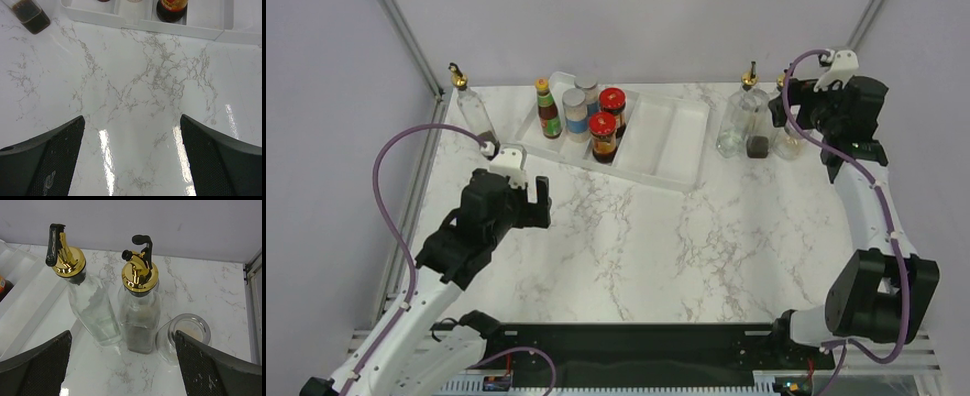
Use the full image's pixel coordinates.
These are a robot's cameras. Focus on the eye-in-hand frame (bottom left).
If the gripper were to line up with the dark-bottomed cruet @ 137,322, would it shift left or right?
Right

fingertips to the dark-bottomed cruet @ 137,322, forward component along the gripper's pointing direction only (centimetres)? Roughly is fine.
6 cm

